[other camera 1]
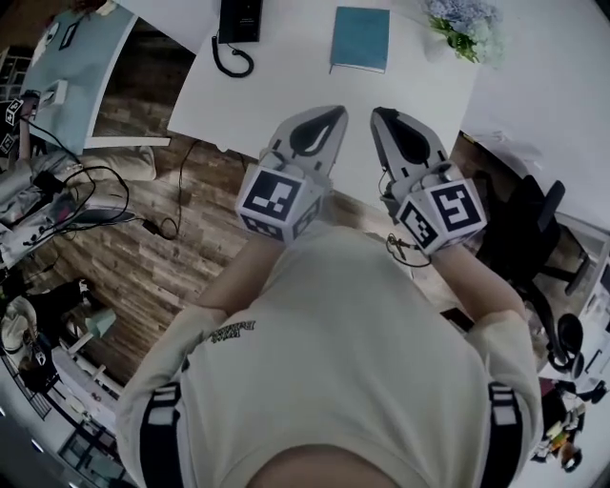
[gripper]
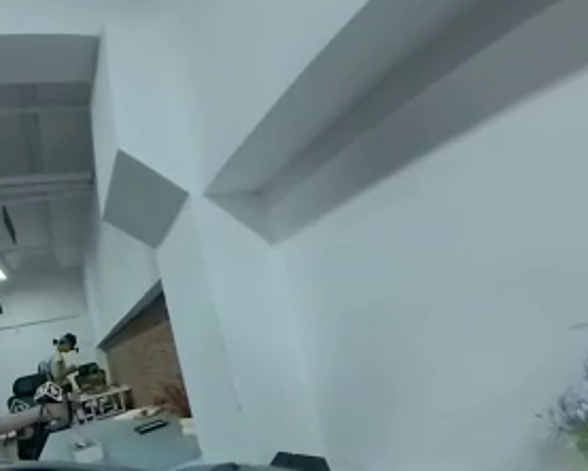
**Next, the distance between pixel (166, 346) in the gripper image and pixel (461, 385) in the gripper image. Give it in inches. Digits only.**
67.0

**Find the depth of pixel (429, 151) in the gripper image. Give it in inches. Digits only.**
19.1

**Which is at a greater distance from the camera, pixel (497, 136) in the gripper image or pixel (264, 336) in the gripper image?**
pixel (264, 336) in the gripper image

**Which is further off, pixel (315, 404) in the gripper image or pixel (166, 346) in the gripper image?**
pixel (166, 346) in the gripper image

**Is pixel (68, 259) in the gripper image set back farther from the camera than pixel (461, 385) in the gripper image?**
yes

